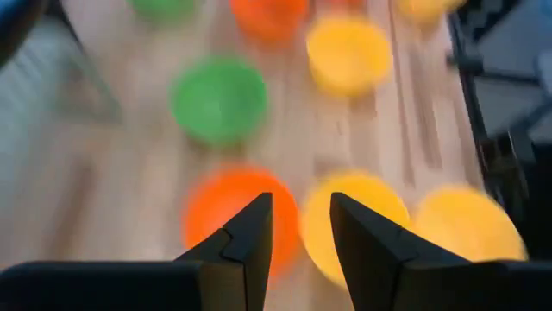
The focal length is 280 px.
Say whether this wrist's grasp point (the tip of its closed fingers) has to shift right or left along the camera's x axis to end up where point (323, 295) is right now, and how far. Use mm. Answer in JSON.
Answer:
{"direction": "right", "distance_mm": 40}

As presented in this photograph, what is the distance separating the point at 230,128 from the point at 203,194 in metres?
0.099

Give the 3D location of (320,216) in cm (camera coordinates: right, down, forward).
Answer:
(4.8, 6.5, 31.3)

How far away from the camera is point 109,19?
417mm

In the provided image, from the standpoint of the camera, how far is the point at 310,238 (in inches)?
11.72

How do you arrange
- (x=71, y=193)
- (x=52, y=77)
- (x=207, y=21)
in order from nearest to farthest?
(x=71, y=193) → (x=52, y=77) → (x=207, y=21)

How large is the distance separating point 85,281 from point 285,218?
0.896ft

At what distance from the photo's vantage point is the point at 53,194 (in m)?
0.319

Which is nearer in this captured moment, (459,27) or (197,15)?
(197,15)

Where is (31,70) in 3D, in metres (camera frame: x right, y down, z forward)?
(-0.330, -0.118, 0.370)

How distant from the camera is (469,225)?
32.7 cm

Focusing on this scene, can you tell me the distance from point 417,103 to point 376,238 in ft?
1.322

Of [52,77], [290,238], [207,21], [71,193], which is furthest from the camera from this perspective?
[207,21]

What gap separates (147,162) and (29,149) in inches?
5.60

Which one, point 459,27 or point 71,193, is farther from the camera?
point 459,27

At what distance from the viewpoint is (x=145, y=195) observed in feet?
1.076

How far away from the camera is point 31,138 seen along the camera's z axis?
1.115ft

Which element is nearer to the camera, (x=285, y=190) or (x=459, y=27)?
(x=285, y=190)

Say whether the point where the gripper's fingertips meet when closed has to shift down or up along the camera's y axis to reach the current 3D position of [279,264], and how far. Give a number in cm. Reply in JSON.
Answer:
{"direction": "down", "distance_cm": 9.1}

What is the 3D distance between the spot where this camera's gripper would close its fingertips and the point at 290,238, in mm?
196

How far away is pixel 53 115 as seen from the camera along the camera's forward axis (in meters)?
0.354

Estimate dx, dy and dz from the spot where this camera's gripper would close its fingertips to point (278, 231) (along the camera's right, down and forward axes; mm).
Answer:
(-10, 60, 191)

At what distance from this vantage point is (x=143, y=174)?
13.28 inches

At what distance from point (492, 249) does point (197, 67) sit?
0.414 m

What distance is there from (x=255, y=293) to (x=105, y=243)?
0.993 ft

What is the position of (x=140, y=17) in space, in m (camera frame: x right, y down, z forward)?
(-0.211, -0.215, 0.424)

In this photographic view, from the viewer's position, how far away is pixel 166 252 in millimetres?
307
